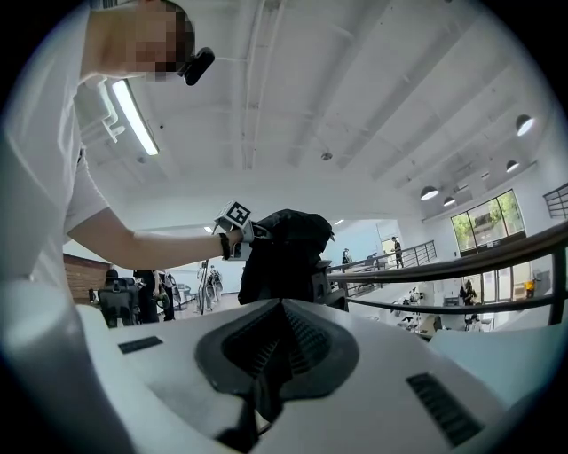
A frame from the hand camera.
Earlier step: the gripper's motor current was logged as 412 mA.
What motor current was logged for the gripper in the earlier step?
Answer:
The logged motor current was 412 mA.
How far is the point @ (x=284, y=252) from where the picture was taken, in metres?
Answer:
0.41 m
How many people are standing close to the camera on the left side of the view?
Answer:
One person.
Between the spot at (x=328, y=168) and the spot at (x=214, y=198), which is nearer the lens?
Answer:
the spot at (x=214, y=198)
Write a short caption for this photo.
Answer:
A person in a light short-sleeved top reaches toward a dark bundle in a large, high-ceilinged indoor space.
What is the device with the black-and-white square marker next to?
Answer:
It is next to the large black bundle in the middle of the view.
